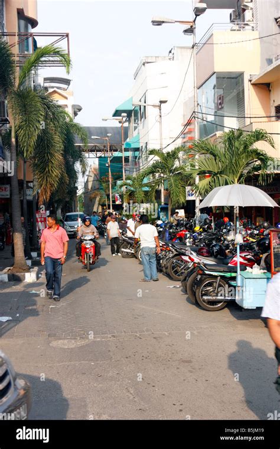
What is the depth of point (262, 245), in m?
9.180
